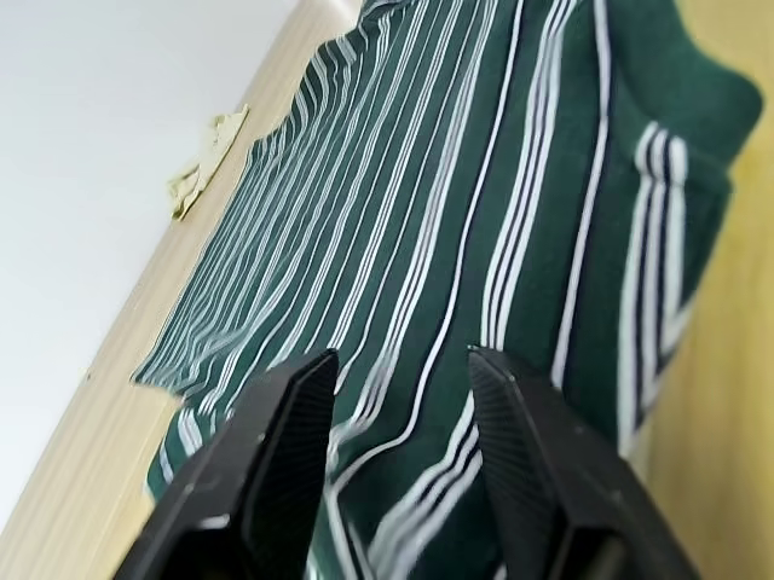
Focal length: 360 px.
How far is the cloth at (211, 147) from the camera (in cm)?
60.1
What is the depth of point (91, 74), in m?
0.57
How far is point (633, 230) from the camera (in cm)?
10.2
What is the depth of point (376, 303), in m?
0.16
